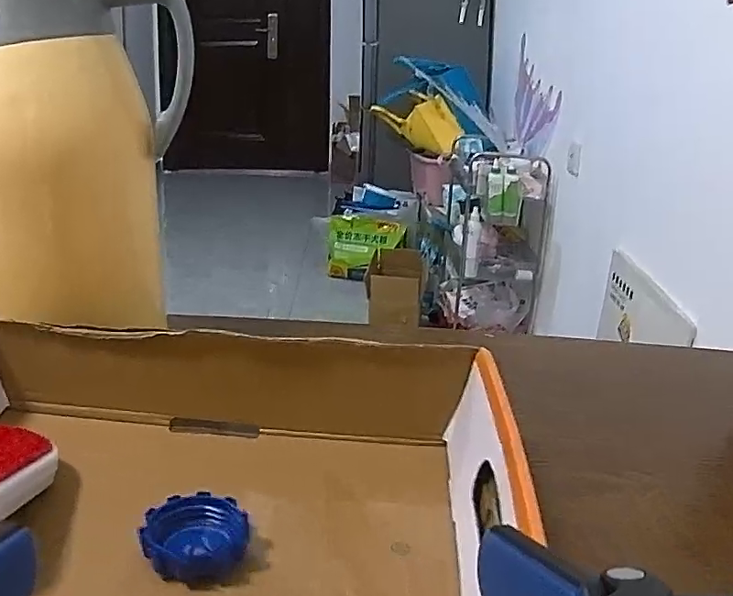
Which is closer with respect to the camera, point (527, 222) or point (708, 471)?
point (708, 471)

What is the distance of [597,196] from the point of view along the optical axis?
64.11 inches

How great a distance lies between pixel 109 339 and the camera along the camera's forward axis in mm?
408

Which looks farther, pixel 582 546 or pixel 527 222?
pixel 527 222

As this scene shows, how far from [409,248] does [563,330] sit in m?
0.949

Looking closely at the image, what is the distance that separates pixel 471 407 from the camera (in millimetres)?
393

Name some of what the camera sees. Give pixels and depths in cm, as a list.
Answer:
- blue bottle cap (199, 534): 31.2 cm

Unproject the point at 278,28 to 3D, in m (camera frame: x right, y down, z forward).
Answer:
(-0.546, -1.837, 4.366)

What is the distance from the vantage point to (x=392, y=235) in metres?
2.748

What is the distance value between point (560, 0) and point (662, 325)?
3.765 ft

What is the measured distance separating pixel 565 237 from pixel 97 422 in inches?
64.99

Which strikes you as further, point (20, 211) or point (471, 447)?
point (20, 211)

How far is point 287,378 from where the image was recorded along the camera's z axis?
16.33 inches

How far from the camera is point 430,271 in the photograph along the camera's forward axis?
2.453m

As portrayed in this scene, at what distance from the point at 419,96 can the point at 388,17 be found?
1.303 ft

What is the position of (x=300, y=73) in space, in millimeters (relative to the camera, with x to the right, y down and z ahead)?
(-414, -1531, 4468)

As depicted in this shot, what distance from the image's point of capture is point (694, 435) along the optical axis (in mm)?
466

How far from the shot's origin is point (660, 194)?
1280 millimetres
